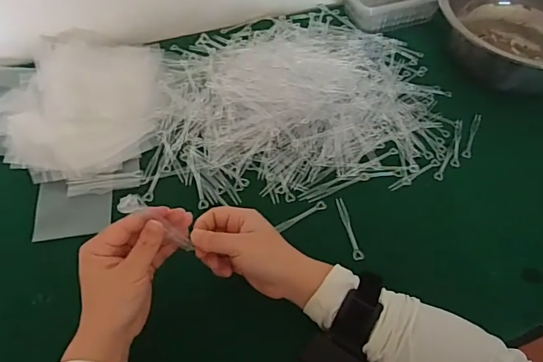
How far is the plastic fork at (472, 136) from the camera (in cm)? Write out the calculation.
Edges: (478, 114), (465, 158)
True span ≈ 6.3 cm
Span in the image = √((478 − 465)² + (158 − 114)²) = 46 px
Focal length ≈ 450 px
Depth = focal length × true span ÷ span in the image = 450 × 6.3 ÷ 46 = 61.6 cm
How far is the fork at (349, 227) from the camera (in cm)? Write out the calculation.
Edges: (338, 197), (360, 261)
True span ≈ 7.9 cm
Span in the image = √((360 − 338)² + (261 − 197)²) = 68 px
Depth = focal length × true span ÷ span in the image = 450 × 7.9 ÷ 68 = 52.3 cm
